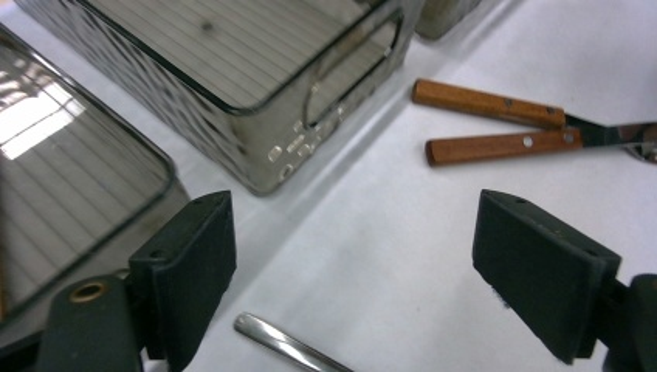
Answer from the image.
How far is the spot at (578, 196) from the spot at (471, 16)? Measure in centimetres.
roughly 16.7cm
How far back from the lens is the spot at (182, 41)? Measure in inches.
roughly 9.5in
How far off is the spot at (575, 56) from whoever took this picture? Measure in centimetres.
roughly 26.1cm
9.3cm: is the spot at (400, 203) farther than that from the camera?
yep
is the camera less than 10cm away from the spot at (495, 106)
nope
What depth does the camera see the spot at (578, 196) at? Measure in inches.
roughly 8.0in
